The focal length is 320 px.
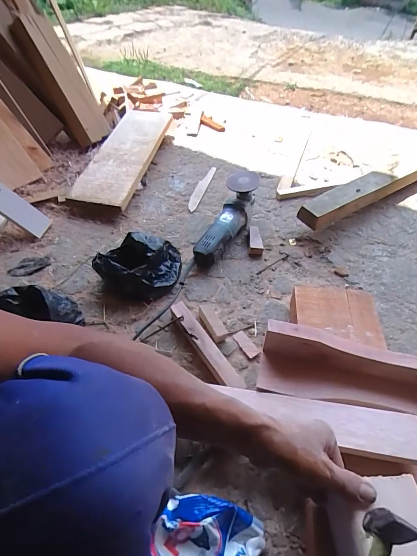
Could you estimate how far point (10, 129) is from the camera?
938mm

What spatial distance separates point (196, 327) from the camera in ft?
2.06

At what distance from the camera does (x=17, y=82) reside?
0.98m

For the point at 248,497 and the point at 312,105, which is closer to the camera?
the point at 248,497

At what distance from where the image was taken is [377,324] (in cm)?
59.5

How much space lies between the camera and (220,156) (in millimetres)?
1118

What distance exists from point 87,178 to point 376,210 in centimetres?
82.4

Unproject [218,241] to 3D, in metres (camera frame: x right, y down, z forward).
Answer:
(0.024, -0.087, 0.779)

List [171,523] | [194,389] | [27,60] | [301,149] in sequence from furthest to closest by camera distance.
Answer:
[301,149] → [27,60] → [171,523] → [194,389]

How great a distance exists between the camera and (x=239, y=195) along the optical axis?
82.6 centimetres

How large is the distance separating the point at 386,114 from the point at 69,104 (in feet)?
4.68

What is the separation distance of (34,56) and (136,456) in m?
1.21

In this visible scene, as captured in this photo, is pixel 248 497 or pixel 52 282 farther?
pixel 52 282

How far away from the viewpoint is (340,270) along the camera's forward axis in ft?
2.55

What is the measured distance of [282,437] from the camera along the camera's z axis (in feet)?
1.12

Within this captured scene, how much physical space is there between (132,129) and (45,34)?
35.6 centimetres

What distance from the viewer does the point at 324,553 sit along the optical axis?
0.41m

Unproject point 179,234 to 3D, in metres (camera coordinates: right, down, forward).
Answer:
(-0.077, -0.115, 0.864)

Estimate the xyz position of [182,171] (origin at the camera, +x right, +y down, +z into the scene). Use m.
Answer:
(-0.084, -0.345, 1.049)

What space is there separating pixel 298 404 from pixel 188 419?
20.8 centimetres

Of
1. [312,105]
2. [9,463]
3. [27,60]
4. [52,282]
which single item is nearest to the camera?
[9,463]

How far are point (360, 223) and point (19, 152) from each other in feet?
3.21

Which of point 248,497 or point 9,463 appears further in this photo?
point 248,497
